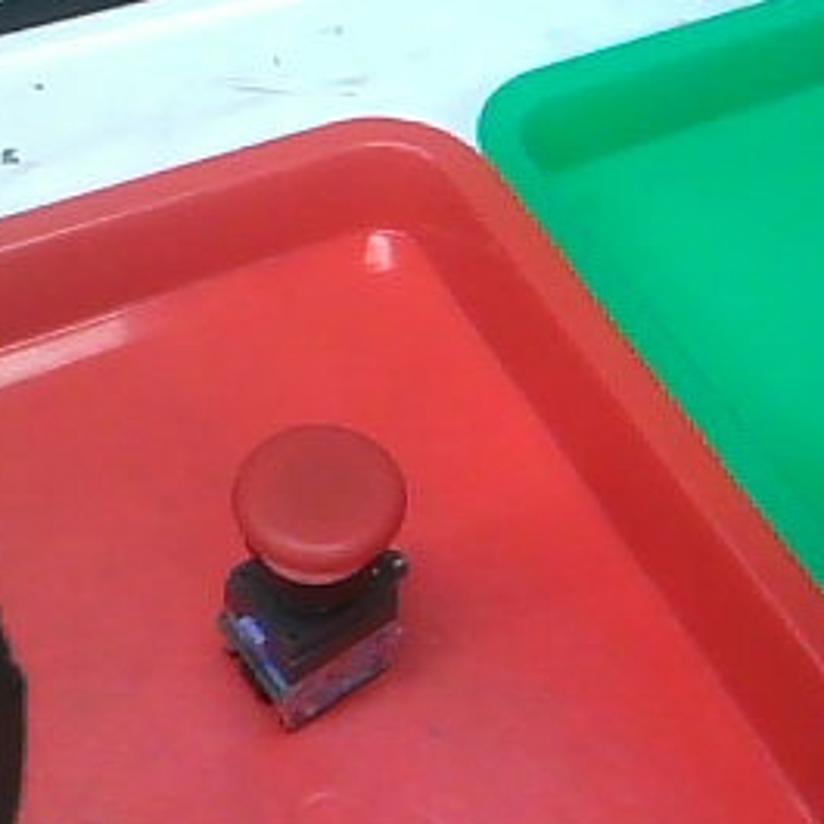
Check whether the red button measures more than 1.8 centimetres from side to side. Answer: Yes
